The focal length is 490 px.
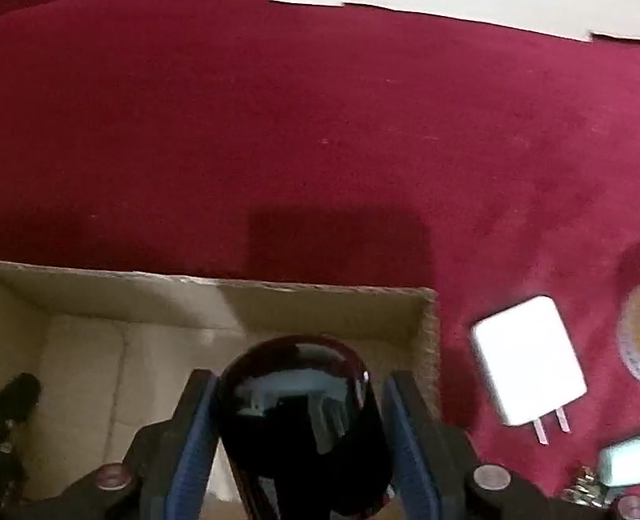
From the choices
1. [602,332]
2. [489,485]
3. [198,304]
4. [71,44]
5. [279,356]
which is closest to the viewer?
[489,485]

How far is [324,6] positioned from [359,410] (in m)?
0.314

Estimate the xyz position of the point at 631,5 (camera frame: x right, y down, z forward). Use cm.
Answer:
(25.3, -20.3, 29.8)

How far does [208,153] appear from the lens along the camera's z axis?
0.931ft

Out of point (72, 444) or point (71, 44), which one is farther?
point (71, 44)

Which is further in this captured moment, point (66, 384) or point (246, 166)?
point (246, 166)

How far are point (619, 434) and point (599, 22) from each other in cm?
29.1

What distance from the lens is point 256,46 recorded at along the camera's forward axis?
314mm

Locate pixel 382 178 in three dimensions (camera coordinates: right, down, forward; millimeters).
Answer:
(35, -45, 268)

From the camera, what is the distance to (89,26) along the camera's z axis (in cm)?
35.1

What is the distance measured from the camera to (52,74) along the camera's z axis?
13.01 inches

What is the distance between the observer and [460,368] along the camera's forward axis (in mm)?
228

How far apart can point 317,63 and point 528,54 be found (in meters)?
0.146

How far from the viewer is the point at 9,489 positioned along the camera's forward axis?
152 millimetres

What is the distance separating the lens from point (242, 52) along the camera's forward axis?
314mm

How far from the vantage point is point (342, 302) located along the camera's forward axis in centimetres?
18.5

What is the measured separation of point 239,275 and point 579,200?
196 millimetres

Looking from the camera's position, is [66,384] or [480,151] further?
[480,151]

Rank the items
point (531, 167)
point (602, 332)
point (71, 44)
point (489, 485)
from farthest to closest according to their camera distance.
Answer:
point (71, 44) > point (531, 167) > point (602, 332) > point (489, 485)

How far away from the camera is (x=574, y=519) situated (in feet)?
0.224

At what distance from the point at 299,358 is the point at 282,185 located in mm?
183

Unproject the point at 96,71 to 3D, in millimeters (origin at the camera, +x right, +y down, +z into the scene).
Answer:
(-167, -142, 324)

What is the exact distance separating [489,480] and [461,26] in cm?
31.8
